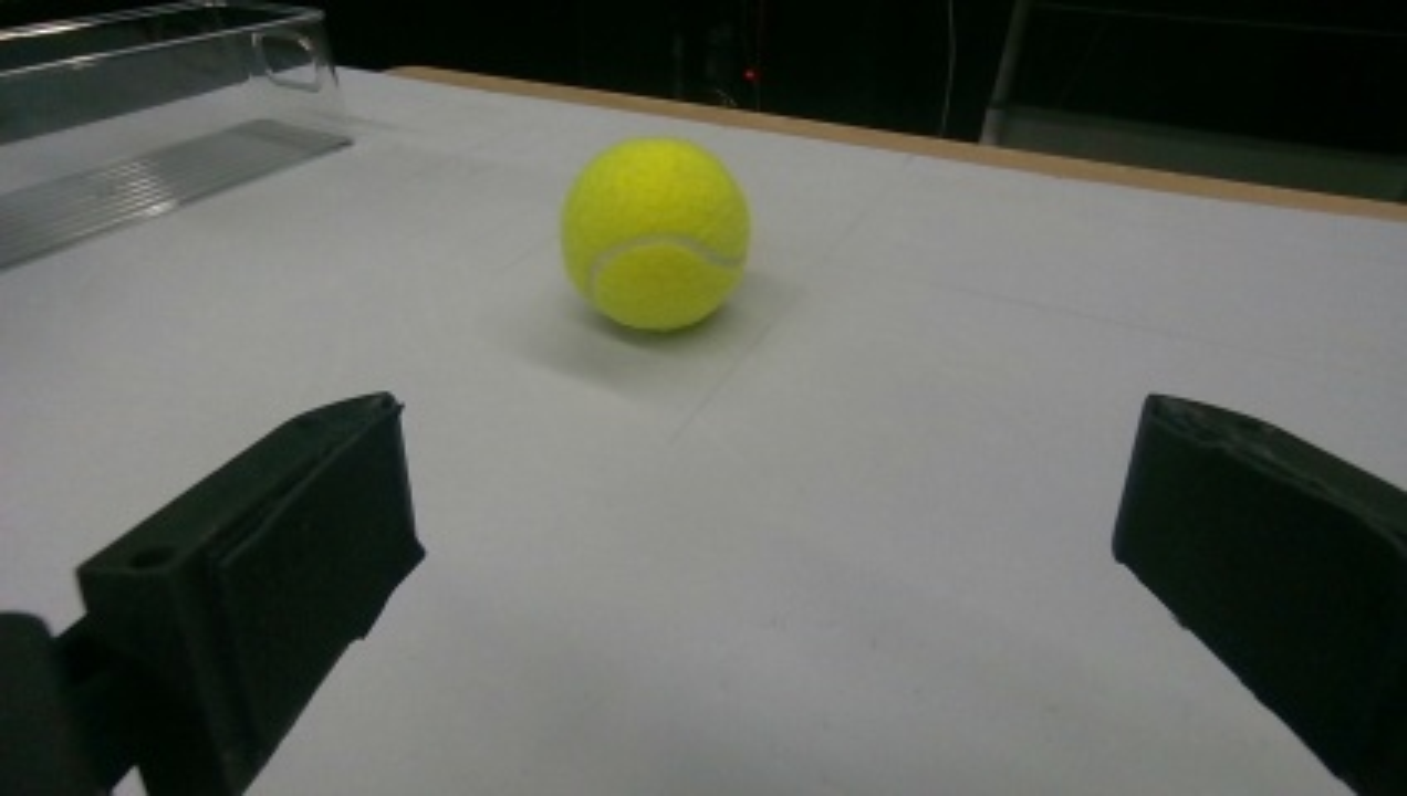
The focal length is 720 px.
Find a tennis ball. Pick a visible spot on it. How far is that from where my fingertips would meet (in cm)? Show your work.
Where the fingertips would meet: pixel (758, 453), depth ≈ 11.2 cm
Tennis ball: pixel (658, 227), depth ≈ 22.4 cm
Ahead = object depth − fingertip depth = 22.4 − 11.2 = 11.2 cm
Right of the fingertips ≈ -2.2 cm
Down from the fingertips ≈ -6.2 cm
Straight-line distance = √(ahead² + right² + down²) = √(11.2² + (-2.2)² + (-6.2)²) = 13.0 cm
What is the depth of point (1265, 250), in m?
0.32
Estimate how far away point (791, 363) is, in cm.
24.9
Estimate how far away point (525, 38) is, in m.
1.38
